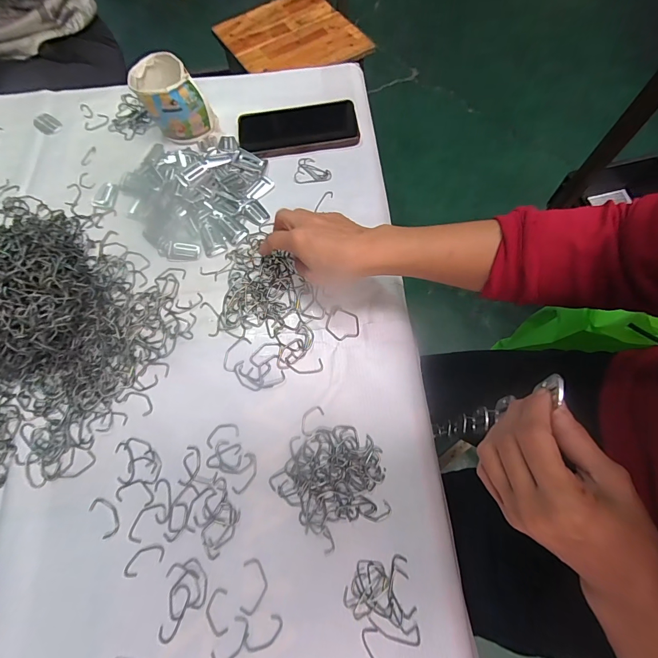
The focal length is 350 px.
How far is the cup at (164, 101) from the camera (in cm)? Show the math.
Edge pixels: (142, 57), (201, 137)
Real span across the line of sight ≈ 13.7 cm
Span in pixels = √((201 − 142)² + (137 − 57)²) = 99 px
Depth = focal length × real span / span in pixels = 350 × 13.7 / 99 = 48.4 cm
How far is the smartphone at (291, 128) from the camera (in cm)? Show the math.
Edge pixels: (238, 138), (357, 122)
Real span across the line of sight ≈ 17.2 cm
Span in pixels = √((357 − 238)² + (138 − 122)²) = 120 px
Depth = focal length × real span / span in pixels = 350 × 17.2 / 120 = 50.2 cm
